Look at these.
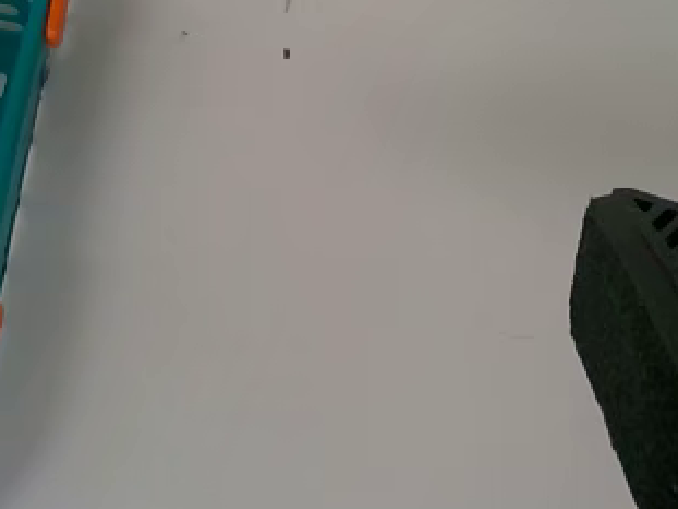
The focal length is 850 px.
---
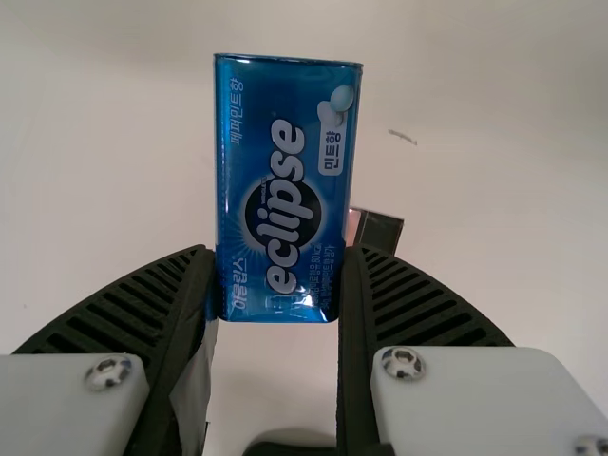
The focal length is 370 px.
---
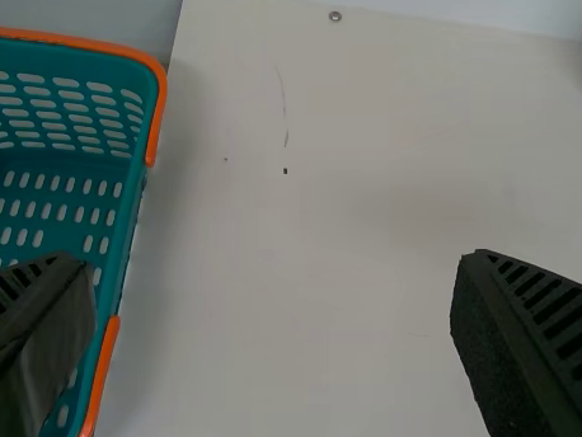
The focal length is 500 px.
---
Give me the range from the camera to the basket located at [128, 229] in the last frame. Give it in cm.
Measured from the camera, the basket located at [128, 229] in the last frame is 37.6 cm away.
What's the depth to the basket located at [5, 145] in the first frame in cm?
Along the camera's viewing axis, the basket located at [5, 145] in the first frame is 36.1 cm out.
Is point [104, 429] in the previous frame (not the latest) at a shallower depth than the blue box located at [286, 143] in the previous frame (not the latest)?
yes
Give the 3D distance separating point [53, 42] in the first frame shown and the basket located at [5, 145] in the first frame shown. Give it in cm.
Taking depth into account, point [53, 42] in the first frame shown and the basket located at [5, 145] in the first frame shown are 5.5 cm apart.
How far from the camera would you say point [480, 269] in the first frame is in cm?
The picture puts point [480, 269] in the first frame at a depth of 45.1 cm.
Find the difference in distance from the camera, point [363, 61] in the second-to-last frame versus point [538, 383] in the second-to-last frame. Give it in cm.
Taking point [538, 383] in the second-to-last frame as the reference, point [363, 61] in the second-to-last frame is farther away by 17.9 cm.
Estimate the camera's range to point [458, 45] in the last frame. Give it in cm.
Point [458, 45] in the last frame sits 57.2 cm from the camera.
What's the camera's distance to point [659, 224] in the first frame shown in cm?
The z-distance from the camera to point [659, 224] in the first frame shown is 10.5 cm.
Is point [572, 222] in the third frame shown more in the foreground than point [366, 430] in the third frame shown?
no
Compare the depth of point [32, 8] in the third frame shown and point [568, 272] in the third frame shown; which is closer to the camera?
Between point [32, 8] in the third frame shown and point [568, 272] in the third frame shown, the one more in the foreground is point [568, 272] in the third frame shown.
